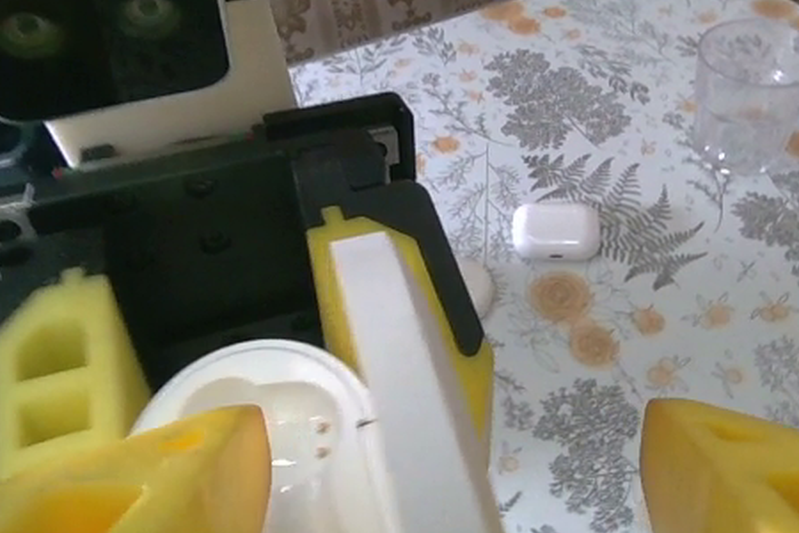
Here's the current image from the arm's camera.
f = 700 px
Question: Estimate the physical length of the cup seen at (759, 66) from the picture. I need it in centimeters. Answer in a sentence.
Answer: The object referred to as the cup seen at (759, 66) is roughly 11.4 centimeters long.

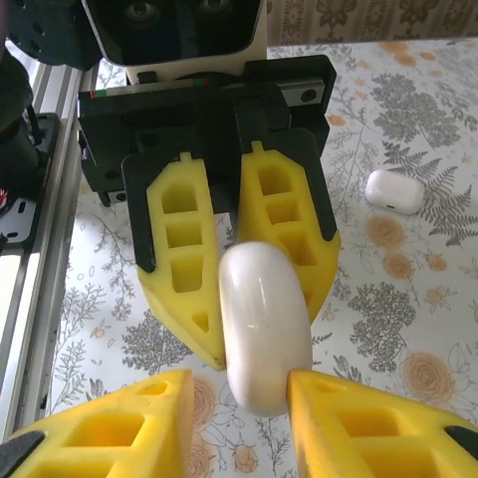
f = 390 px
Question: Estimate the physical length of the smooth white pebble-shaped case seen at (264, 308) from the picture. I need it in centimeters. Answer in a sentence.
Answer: The object referred to as the smooth white pebble-shaped case seen at (264, 308) is roughly 4.4 centimeters long.

